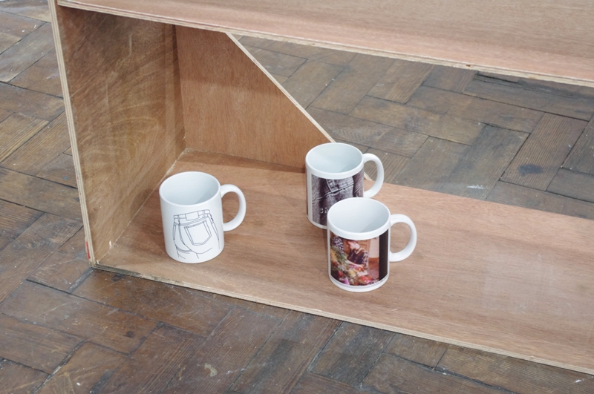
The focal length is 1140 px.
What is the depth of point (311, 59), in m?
2.117
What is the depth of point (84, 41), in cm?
140.0
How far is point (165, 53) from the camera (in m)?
1.622
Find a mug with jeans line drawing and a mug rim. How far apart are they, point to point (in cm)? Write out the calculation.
Mug with jeans line drawing: at (196, 216), depth ≈ 148.9 cm
Mug rim: at (187, 174), depth ≈ 155.5 cm
Offset across the image ≈ 5.8 cm
Depth offset = 155.5 − 148.9 = 6.6 cm
Straight-line distance = √(offset across the image² + depth offset²) = √(5.8² + 6.6²) = 8.8 cm
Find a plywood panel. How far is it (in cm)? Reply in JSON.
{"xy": [117, 113], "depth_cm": 151.3}
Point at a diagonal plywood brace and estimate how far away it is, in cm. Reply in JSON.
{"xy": [238, 103], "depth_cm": 168.1}
